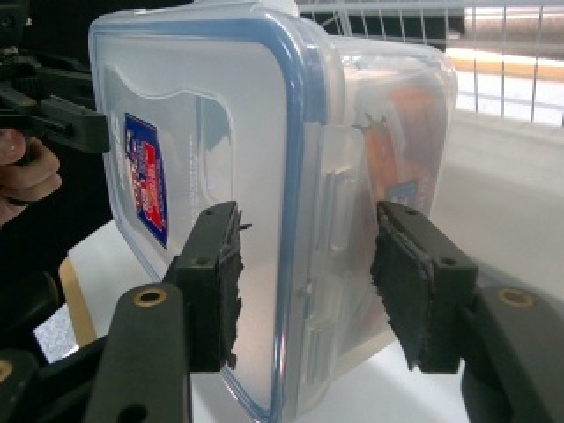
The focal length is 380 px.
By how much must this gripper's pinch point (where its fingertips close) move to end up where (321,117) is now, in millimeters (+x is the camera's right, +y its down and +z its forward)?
(2, -27, -28)

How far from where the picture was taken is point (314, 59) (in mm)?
83

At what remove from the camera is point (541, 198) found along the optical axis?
11.17 inches

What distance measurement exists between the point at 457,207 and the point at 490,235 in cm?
3.7

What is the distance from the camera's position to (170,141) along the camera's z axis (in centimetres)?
17.7

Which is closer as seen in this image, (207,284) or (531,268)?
(207,284)

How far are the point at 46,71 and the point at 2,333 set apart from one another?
30.8 centimetres

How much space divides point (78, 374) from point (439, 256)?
0.068 m

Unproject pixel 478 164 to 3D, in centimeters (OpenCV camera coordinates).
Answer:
(16.8, -4.0, 32.9)

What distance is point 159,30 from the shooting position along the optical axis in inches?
6.22

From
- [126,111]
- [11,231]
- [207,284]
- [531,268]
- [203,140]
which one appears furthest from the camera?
[11,231]

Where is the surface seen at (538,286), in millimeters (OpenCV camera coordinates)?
(161, 47, 242)

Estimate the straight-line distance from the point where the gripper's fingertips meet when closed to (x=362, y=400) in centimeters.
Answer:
18.6

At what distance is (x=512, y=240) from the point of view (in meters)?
0.269

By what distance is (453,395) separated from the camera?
9.14 inches

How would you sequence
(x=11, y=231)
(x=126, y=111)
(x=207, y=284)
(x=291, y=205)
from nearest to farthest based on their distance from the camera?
1. (x=207, y=284)
2. (x=291, y=205)
3. (x=126, y=111)
4. (x=11, y=231)

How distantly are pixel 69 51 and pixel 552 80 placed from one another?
1129 millimetres

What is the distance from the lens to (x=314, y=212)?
92 mm

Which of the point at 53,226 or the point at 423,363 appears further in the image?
the point at 53,226

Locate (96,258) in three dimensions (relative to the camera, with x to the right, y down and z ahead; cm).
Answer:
(-23.4, 5.9, 47.6)

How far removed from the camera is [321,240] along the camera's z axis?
0.096m

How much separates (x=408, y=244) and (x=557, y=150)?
0.301m

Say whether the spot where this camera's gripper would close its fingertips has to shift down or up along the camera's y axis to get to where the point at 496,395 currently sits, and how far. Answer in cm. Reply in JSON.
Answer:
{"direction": "down", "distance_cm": 2.3}

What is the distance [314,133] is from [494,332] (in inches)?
2.02

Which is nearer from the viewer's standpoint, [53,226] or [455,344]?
[455,344]

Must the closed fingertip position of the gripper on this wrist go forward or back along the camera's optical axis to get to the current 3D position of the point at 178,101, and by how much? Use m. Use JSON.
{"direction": "forward", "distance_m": 0.050}

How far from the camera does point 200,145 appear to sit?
15.3cm
